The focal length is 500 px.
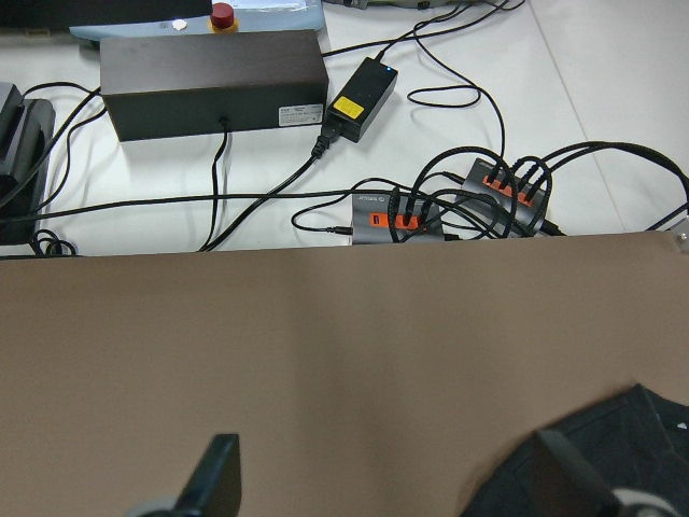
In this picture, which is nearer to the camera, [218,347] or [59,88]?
[218,347]

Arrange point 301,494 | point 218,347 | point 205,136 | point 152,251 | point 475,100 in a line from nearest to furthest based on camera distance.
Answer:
point 301,494 < point 218,347 < point 152,251 < point 205,136 < point 475,100

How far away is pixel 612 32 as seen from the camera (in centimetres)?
75.8

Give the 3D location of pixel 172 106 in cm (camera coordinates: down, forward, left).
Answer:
(-16.1, 51.8, 17.8)

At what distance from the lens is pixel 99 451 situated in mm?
334

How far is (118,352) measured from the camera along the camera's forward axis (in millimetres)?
372

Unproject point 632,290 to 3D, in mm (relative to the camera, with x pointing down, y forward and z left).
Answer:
(26, 458, -263)

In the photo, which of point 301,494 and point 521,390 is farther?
point 521,390

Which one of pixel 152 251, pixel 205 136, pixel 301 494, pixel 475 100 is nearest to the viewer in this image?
pixel 301 494

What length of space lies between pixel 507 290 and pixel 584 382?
0.096 metres

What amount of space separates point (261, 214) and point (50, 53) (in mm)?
348

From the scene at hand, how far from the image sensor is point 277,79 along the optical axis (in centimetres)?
52.6

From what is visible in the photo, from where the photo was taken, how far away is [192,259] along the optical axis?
419mm

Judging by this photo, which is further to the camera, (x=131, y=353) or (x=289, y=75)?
(x=289, y=75)

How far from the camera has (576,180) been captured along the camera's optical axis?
59.8 centimetres

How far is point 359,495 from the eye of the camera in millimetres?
338

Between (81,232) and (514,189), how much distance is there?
0.420m

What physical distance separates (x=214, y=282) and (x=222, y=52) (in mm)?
273

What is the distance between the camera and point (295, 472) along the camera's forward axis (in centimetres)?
34.0

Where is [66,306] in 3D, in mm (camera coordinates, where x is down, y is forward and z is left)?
(35, 386, 215)

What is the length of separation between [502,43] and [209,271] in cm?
54.9

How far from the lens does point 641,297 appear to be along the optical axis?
45.5cm

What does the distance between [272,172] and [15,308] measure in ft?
0.893
